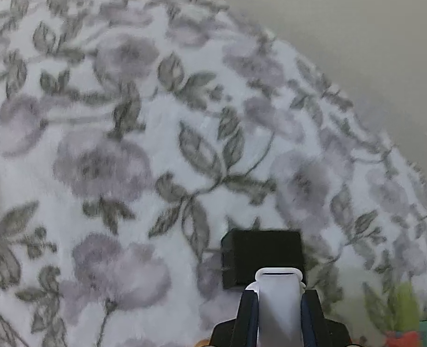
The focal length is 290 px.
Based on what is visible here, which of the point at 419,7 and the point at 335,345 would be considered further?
the point at 419,7

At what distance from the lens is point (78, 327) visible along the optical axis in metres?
0.142

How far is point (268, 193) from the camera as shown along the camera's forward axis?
23.2cm

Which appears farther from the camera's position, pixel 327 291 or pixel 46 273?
pixel 327 291

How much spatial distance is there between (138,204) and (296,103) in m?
0.202

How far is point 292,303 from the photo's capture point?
0.107 meters

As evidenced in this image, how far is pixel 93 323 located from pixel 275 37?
1.219 feet

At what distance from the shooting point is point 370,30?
29.8cm

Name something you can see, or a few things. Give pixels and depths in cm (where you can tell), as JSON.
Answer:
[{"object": "white watch strap", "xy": [280, 325], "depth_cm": 10.4}, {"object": "black plug adapter", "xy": [261, 262]}]

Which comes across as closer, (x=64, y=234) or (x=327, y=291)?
(x=64, y=234)

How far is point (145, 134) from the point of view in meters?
0.221

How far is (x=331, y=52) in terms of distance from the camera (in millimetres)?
345

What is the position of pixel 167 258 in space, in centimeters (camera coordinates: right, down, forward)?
(-3.1, 5.4, 18.2)

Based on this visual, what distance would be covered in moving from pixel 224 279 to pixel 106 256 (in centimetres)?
7.9

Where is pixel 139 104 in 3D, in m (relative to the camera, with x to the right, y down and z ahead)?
(-0.063, -0.058, 0.232)

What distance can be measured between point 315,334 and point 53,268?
157 millimetres

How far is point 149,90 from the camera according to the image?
24.2cm

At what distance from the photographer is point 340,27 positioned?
12.51 inches
